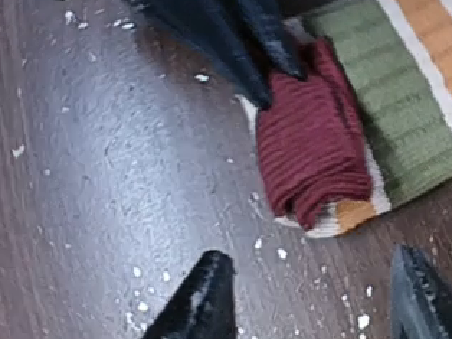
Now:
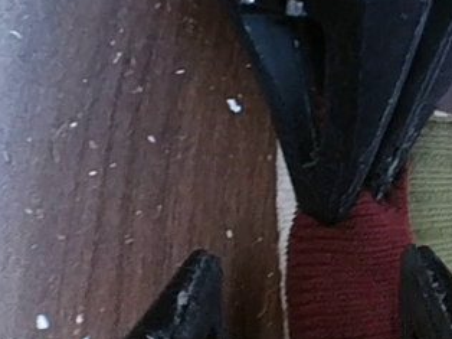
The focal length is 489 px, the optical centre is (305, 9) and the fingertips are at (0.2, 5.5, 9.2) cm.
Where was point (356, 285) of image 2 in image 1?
[299, 131]
